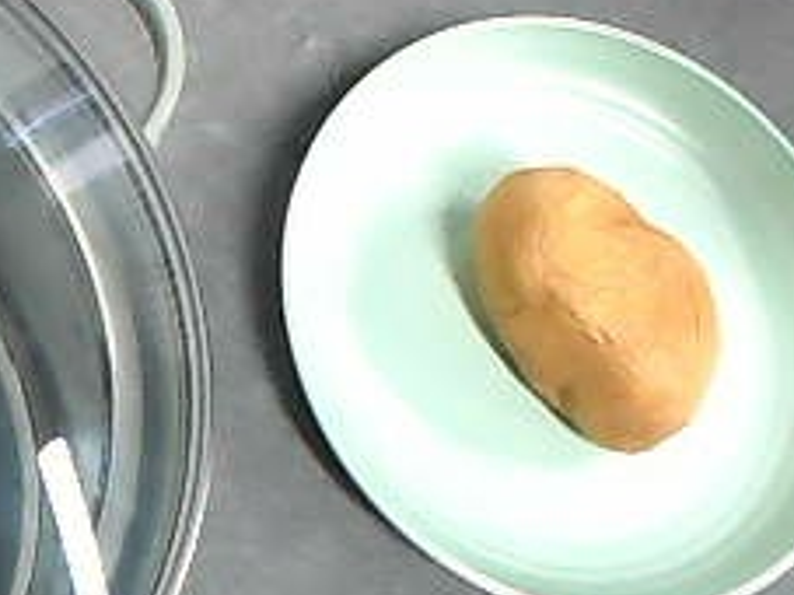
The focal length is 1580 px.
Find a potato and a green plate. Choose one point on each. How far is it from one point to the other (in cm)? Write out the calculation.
Potato: at (599, 299), depth ≈ 47.5 cm
Green plate: at (582, 533), depth ≈ 49.8 cm
Offset across the image ≈ 7.1 cm
Depth offset = 49.8 − 47.5 = 2.3 cm
Total distance = √(offset across the image² + depth offset²) = √(7.1² + 2.3²) = 7.5 cm
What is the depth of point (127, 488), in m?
0.331
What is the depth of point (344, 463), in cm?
46.2
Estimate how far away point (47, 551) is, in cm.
41.0
